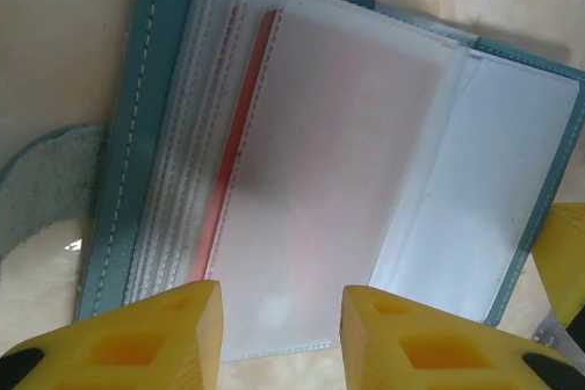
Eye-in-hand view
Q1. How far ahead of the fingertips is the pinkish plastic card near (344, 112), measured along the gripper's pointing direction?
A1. 3 centimeters.

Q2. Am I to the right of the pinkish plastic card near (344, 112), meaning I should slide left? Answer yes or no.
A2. No.

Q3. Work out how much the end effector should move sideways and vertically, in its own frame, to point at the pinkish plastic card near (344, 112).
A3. Right by 1 centimeter, up by 3 centimeters.

